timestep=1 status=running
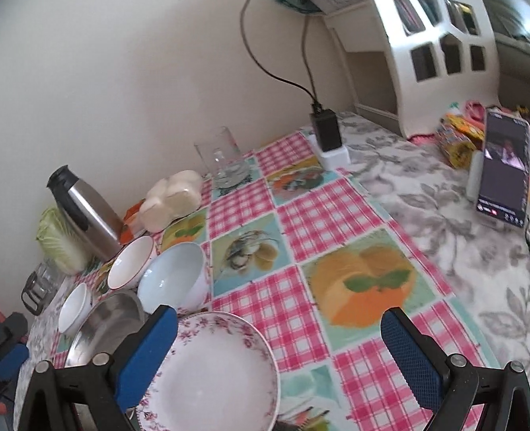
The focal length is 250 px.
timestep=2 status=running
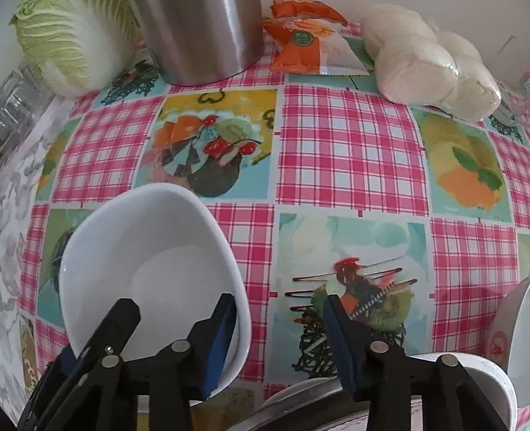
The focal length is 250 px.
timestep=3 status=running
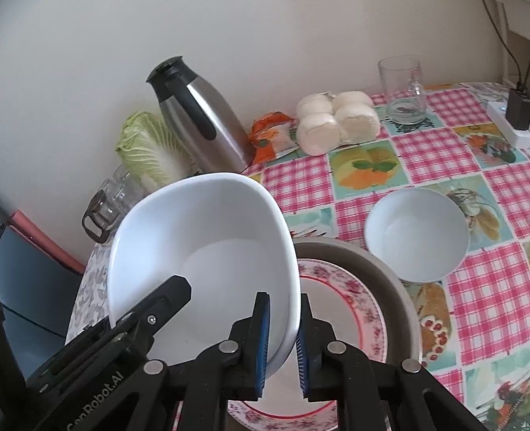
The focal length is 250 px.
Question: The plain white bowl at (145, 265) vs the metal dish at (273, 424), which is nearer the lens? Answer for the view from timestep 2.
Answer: metal dish

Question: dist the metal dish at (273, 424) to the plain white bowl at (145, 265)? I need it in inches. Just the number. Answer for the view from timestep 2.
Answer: 5.3

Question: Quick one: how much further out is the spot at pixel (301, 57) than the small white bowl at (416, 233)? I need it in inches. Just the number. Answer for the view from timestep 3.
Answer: 9.1

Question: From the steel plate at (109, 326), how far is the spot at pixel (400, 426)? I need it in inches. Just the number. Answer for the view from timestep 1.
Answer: 15.7

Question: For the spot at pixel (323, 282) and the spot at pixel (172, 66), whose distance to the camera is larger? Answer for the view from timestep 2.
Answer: spot at pixel (172, 66)

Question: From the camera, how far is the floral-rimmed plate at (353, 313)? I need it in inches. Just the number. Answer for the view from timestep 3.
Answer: 8.2

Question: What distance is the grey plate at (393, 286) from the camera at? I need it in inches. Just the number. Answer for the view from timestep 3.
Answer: 7.3

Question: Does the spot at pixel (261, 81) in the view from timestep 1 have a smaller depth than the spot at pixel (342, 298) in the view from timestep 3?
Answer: No

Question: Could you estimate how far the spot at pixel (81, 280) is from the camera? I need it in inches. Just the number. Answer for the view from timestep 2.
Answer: 4.5

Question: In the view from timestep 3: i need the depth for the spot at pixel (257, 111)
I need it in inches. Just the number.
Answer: 23.0

